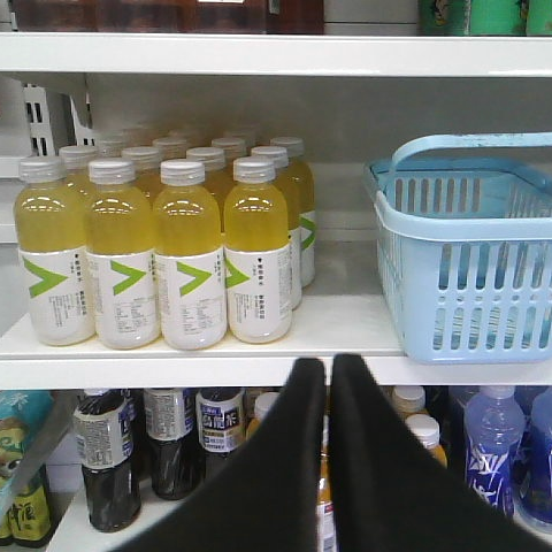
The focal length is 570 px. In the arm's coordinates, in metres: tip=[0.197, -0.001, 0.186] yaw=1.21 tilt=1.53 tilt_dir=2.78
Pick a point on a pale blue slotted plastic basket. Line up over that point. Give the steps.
Pale blue slotted plastic basket: at (484, 235)
Going straight down, the gripper lands at: (325, 480)
Offset right in the image ~ 0.137 m
Offset up in the image ~ 0.335 m
Image right, in the arm's axes = (cos(yaw), sin(yaw)) = (cos(1.21), sin(1.21)) = (0.353, 0.936)
Image up, in the arm's axes = (-sin(yaw), cos(yaw)) = (-0.936, 0.353)
Move = offset right * image right + offset up * image up = 0.137 * (0.353, 0.936) + 0.335 * (-0.936, 0.353) = (-0.265, 0.246) m
New position = tip + move = (0.197, -0.001) + (-0.265, 0.246) = (-0.068, 0.245) m
Distance to move = sqrt((-0.265)**2 + 0.246**2) = 0.362 m
Already lined up (within 0.02 m)? 0.362 >= 0.02, so no
